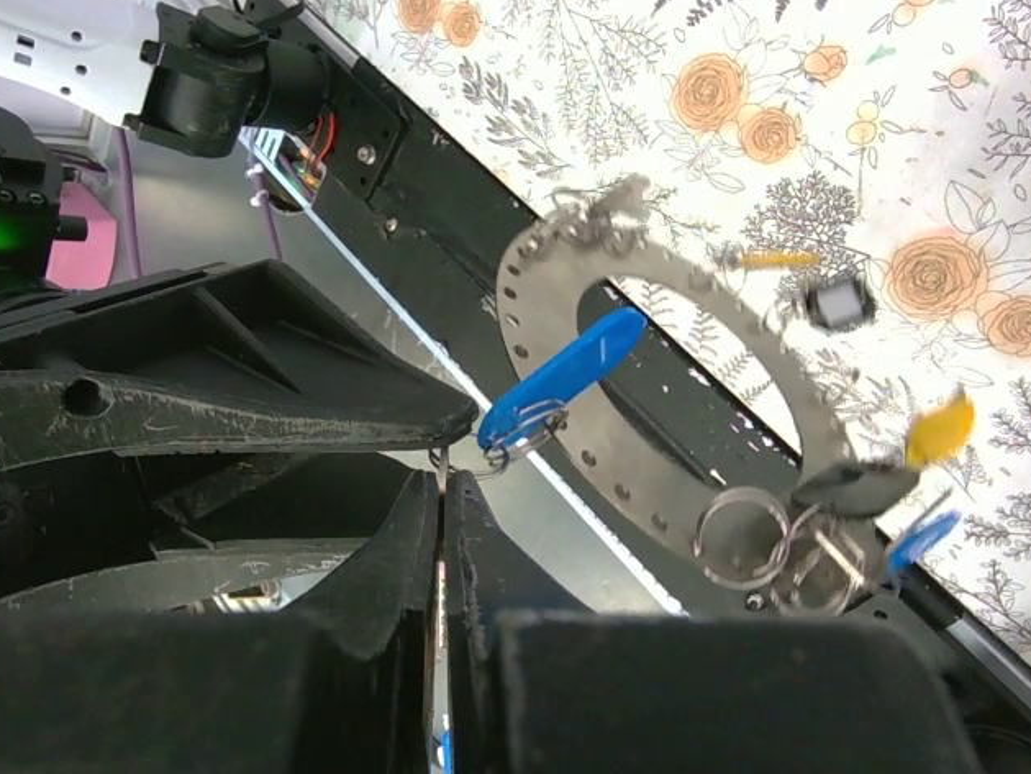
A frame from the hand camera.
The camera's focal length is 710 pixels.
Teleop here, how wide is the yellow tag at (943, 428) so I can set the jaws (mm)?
24 mm.

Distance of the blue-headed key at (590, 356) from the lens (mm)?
172 mm.

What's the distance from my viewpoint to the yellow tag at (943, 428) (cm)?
34.0 cm.

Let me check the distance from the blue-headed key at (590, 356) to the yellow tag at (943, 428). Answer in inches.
10.5 in.

